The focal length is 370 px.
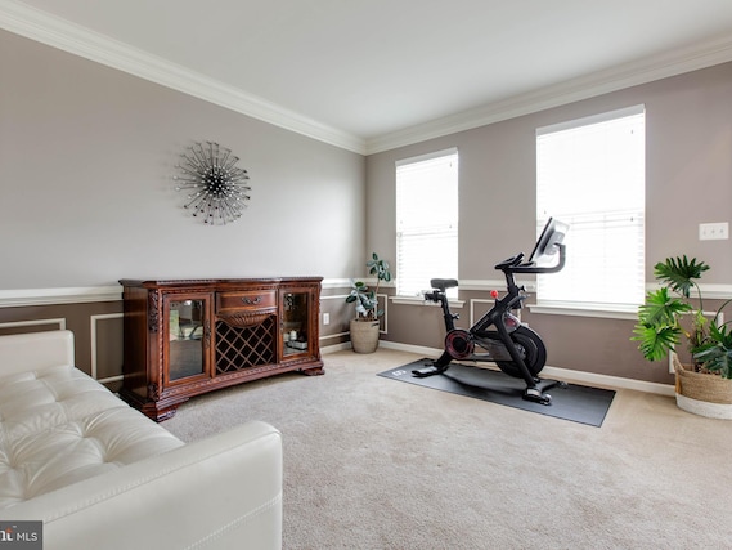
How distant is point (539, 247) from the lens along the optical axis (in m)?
2.81

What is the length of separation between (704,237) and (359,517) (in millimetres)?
3114

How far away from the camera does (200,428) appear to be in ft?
7.64

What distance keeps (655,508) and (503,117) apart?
331 centimetres

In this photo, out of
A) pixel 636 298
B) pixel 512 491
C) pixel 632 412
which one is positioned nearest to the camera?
pixel 512 491

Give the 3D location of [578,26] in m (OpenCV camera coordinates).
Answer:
(1.44, -1.69, 2.49)

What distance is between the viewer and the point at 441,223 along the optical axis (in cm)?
413

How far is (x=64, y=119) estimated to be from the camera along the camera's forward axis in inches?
98.5

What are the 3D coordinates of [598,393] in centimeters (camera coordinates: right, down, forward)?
(185, 94, 291)

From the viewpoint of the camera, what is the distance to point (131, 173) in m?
2.80

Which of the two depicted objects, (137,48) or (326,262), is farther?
(326,262)

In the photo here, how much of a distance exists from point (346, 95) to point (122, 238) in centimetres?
230

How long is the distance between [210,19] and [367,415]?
2.86 meters

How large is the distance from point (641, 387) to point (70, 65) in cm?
490

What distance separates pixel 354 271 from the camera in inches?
183

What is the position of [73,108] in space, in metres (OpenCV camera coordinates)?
(-2.03, -1.15, 2.54)

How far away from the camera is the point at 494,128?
3.73 m

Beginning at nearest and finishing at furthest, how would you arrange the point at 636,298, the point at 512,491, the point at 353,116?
the point at 512,491, the point at 636,298, the point at 353,116

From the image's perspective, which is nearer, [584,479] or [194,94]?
[584,479]

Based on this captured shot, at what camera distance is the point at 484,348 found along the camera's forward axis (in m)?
3.19

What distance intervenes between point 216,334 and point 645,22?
3728mm

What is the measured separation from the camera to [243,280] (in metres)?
2.94

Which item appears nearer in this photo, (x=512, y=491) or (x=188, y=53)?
(x=512, y=491)
